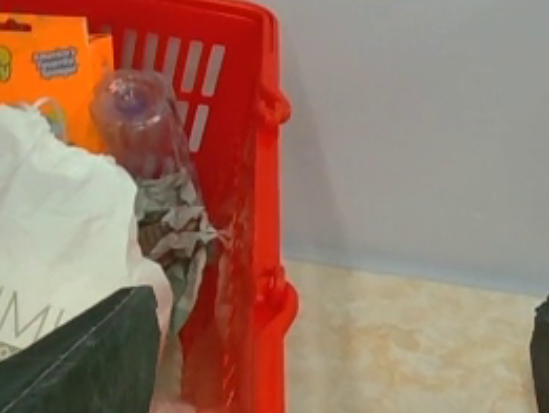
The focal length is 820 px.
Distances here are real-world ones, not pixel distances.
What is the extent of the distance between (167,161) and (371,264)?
0.278 meters

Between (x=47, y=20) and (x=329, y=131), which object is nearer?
(x=47, y=20)

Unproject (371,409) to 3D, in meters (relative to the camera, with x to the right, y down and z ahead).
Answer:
(0.075, 0.157, 0.634)

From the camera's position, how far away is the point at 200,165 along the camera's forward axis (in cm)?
64.4

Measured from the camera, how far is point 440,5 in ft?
2.034

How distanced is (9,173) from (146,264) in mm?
77

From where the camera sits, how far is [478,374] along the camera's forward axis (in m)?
0.684

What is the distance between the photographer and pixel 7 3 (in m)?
0.585

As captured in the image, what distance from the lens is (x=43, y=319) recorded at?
36.6 centimetres

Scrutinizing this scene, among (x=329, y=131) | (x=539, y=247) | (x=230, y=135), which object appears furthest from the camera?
(x=539, y=247)

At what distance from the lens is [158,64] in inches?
23.85

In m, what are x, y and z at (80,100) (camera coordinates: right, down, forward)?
(-0.126, -0.069, 0.547)

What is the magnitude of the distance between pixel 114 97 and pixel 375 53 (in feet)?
0.723

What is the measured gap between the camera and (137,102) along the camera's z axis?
0.532 m

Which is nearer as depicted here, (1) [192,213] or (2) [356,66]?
(1) [192,213]

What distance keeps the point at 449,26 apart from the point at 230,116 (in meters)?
0.183

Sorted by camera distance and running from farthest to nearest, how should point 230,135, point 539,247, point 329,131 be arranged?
point 539,247 → point 329,131 → point 230,135

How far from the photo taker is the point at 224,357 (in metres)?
0.423

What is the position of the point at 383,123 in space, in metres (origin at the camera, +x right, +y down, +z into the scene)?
(0.092, -0.069, 0.684)

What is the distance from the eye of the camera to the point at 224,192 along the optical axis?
0.589m

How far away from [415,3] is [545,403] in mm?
524

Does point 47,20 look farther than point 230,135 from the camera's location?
No

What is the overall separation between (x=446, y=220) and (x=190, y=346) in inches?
12.01
